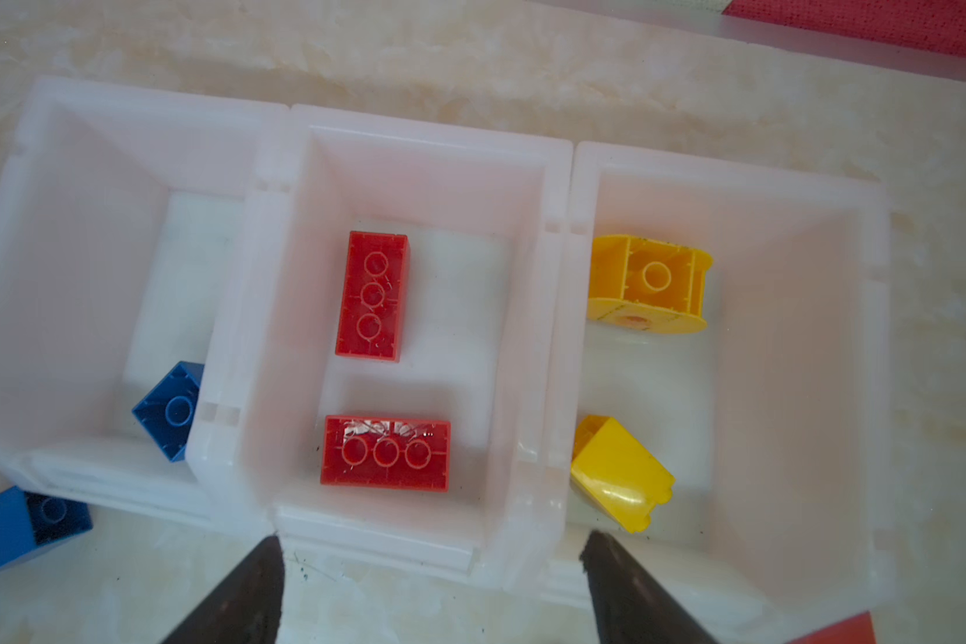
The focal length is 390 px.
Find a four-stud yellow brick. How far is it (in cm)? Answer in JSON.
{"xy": [621, 476], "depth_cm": 18.0}
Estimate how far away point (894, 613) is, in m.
0.199
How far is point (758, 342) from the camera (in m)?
0.193
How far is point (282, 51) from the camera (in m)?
0.265
